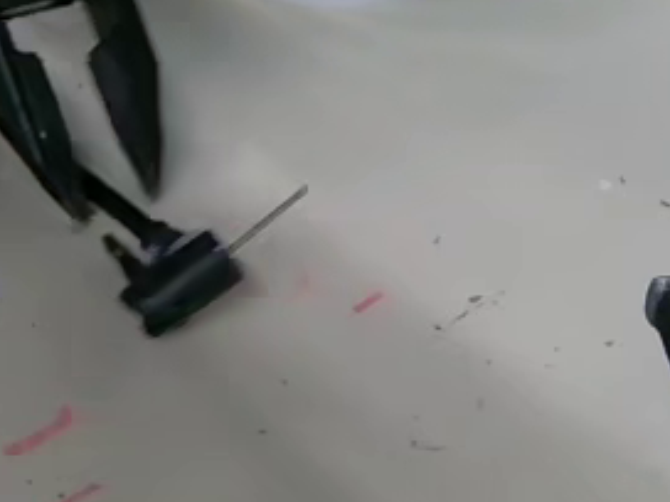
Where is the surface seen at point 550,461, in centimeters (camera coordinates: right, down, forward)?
(5.4, 5.3, 24.9)

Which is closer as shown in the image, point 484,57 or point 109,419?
point 109,419

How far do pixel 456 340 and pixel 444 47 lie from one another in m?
0.148

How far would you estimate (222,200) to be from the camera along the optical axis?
30.4cm

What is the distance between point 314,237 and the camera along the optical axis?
298 millimetres

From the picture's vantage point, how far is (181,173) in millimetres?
310

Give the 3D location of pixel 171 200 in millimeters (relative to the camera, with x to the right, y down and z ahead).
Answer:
(-51, -16, 301)

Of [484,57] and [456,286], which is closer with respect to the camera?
[456,286]

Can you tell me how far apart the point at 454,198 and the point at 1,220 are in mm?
143

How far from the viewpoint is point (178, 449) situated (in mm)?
240

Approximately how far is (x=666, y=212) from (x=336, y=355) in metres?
0.126

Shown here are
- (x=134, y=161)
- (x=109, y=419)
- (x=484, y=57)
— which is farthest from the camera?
(x=484, y=57)

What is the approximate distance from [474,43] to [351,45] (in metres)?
0.049

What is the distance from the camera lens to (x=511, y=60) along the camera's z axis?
380 millimetres

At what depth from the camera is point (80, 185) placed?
29.2cm

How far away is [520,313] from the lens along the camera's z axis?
285 millimetres

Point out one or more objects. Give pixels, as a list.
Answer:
- needle (274, 212)

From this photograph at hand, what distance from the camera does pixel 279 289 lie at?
0.923 ft
